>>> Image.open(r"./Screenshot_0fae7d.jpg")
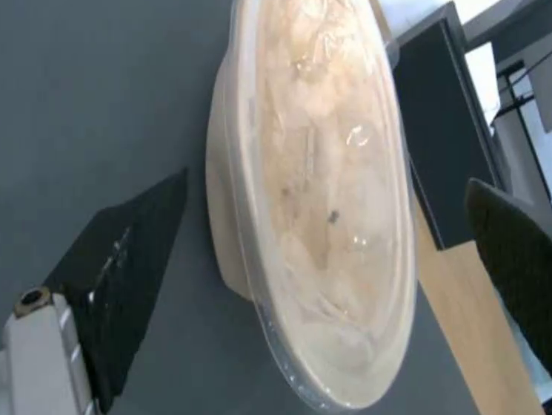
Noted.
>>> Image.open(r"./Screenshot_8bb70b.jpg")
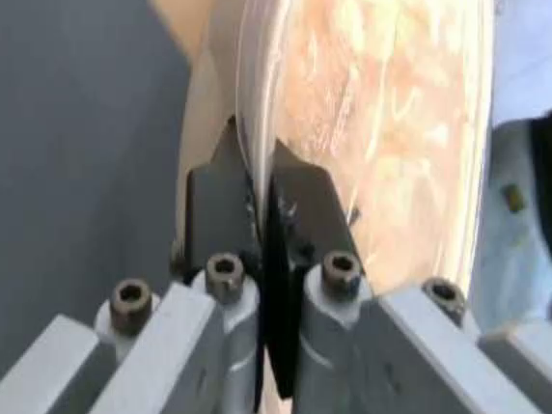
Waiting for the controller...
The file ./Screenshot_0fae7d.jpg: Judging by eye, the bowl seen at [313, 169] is 224 mm from the camera.
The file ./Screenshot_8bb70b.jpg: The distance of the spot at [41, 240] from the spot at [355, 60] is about 142 mm.
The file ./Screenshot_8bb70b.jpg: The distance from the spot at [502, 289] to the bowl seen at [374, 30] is 1129 mm.
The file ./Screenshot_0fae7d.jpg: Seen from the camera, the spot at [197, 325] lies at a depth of 176 mm.
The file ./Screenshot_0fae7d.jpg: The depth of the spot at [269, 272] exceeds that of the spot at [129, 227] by 25 mm.
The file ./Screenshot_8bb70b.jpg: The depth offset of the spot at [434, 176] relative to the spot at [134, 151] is -66 mm.
